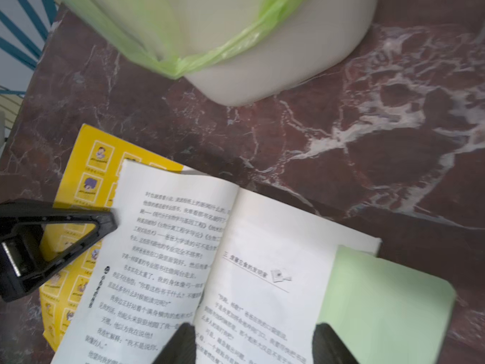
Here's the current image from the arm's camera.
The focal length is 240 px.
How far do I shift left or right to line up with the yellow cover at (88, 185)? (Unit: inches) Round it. left 6 inches
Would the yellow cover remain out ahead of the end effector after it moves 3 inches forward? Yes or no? yes
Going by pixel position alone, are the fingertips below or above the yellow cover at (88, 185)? below
